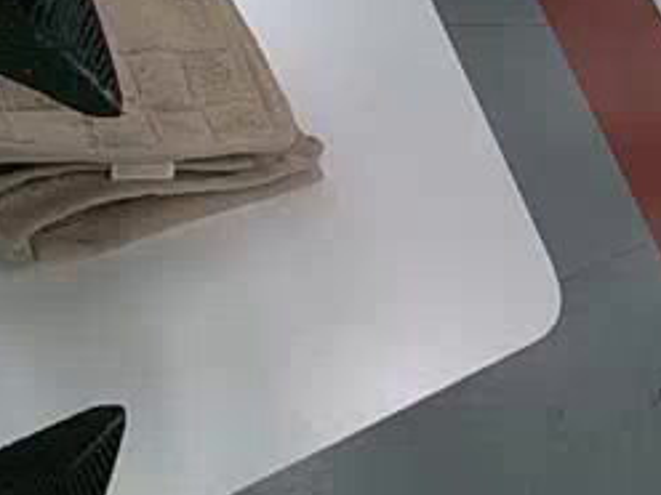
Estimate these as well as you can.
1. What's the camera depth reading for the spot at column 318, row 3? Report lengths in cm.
36.3
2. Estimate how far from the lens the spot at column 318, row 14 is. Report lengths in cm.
36.0
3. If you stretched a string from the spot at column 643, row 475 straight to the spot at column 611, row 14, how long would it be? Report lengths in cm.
174.3
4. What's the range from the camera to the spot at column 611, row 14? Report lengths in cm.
225.9
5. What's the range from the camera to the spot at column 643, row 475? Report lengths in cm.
146.9
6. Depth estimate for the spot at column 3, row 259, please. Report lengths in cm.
23.3
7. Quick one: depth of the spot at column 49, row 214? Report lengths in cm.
23.8
